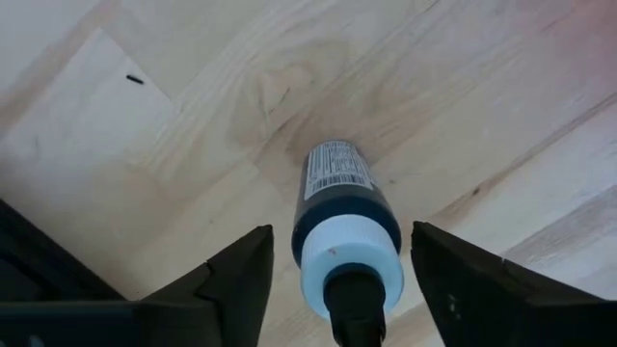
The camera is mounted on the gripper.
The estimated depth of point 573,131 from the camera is 6 inches.
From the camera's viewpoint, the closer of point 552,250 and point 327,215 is point 327,215.
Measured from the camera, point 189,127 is 6 inches away.
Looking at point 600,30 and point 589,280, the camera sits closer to point 600,30.
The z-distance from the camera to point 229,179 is 7 inches.
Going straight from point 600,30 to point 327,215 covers 6 inches.
